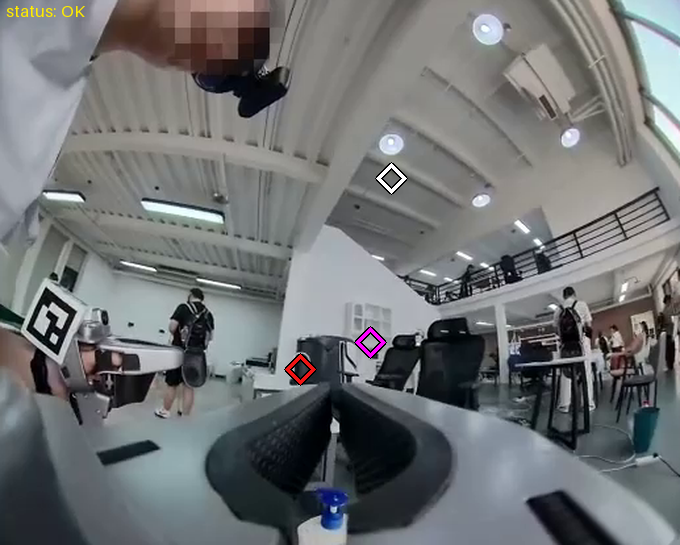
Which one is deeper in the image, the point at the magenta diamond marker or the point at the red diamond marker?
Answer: The point at the magenta diamond marker.
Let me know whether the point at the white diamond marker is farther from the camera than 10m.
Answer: No.
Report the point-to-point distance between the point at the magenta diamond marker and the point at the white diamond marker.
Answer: 4.90m.
